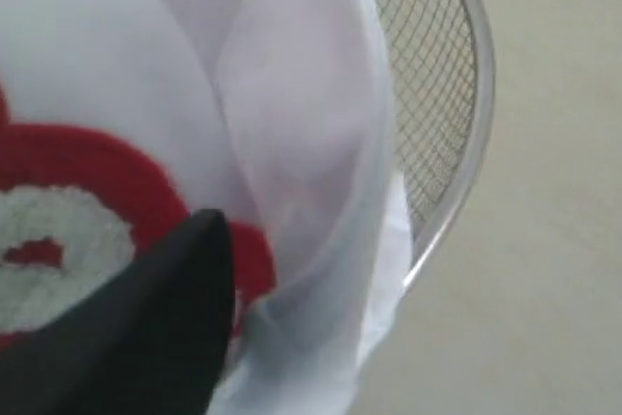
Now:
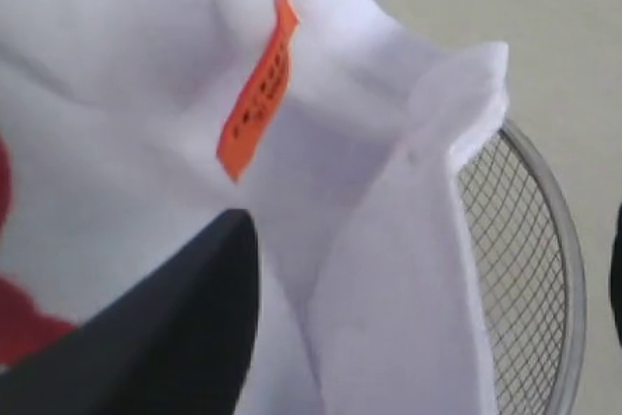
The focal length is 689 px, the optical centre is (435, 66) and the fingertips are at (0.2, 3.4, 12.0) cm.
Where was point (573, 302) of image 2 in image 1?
[483, 73]
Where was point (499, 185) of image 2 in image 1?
out of view
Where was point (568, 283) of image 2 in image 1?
[477, 61]
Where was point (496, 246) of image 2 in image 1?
[411, 43]
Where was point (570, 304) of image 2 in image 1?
[480, 75]
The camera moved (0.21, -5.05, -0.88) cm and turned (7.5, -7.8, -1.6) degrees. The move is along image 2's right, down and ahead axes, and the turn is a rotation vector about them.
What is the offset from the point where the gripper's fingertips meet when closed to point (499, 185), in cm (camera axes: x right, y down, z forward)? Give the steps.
In image 1: out of view, so can't triangulate
Depth by eye ~ 32.5 cm
Right of the camera = (x - centre x) * depth / focal length = (499 - 435) * 32.5 / 689 = 3.0 cm
Down from the camera = (y - centre y) * depth / focal length = (185 - 66) * 32.5 / 689 = 5.6 cm
Offset = (right, down, depth) - fingertips = (3.0, 5.6, 32.5) - (0.2, 3.4, 12.0) = (2.8, 2.2, 20.5) cm
Would the fingertips close on that exact spot? no
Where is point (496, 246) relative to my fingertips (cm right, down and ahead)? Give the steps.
In image 1: (411, 43)
Lens distortion: small
Corrected for the turn = (411, 43) rotated by (-7.5, 7.8, 1.6) degrees = (505, 134)
Shift in y = 134 - 246 = -112 px
Pixels from centre = 134 - 66 = 68 px
Depth = (focal length * move down - pixels from centre * move ahead) / shift = (689 * (-5.05) - 68 * (-0.88)) / (-112) = (-3479.45 - (-59.84)) / (-112) = -3419.61 / (-112) = 30.5 cm
Right of the camera = (x - centre x) * depth / focal length = (496 - 435) * 30.5 / 689 = 2.7 cm
Down from the camera = (y - centre y) * depth / focal length = (246 - 66) * 30.5 / 689 = 8.0 cm
Offset = (right, down, depth) - fingertips = (2.7, 8.0, 30.5) - (0.2, 3.4, 12.0) = (2.5, 4.6, 18.5) cm
Would the fingertips close on that exact spot? no
